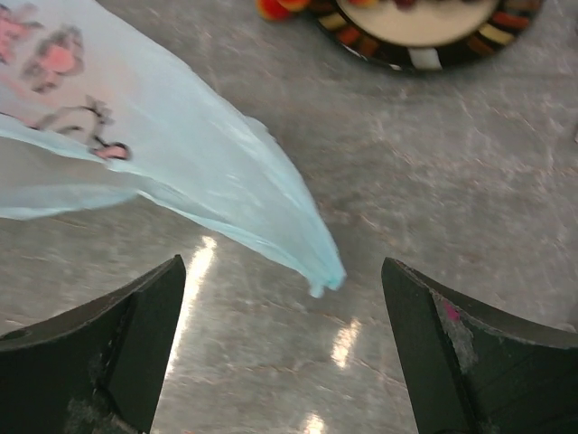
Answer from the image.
Query: If the camera pans right, will the bag at column 91, row 90 drift toward the middle of the frame?
Result: no
Query: Which edge of the photo, right or left, is the dark plate at column 510, row 18 farther from?
Result: left
